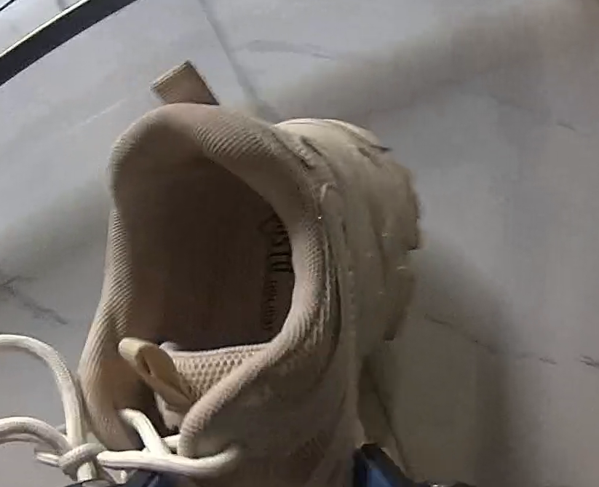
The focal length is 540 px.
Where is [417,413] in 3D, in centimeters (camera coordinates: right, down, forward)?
(5.2, 7.2, 22.6)

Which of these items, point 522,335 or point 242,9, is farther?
point 242,9

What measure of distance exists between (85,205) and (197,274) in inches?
6.55

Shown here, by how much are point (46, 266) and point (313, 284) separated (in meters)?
0.208

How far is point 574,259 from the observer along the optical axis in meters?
0.232

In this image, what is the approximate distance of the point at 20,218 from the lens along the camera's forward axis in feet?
0.897

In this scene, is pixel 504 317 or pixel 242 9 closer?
pixel 504 317

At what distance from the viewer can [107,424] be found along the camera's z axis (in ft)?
0.383

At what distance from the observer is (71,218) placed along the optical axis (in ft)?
0.881

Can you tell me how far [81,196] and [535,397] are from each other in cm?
24.3

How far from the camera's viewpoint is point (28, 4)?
31.2 centimetres

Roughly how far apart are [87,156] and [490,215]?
8.10 inches

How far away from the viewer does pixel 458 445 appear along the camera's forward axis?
0.220 metres

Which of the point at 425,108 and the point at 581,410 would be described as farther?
the point at 425,108

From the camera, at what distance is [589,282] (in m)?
0.229

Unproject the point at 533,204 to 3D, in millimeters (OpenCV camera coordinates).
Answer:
(110, -21, 240)

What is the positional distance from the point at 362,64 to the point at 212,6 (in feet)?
0.303

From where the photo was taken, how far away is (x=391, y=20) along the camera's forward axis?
271 millimetres

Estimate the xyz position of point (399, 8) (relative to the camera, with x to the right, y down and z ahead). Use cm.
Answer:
(5.5, -12.8, 27.2)

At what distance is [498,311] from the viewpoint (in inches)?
9.11

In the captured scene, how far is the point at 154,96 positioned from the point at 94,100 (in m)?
0.037
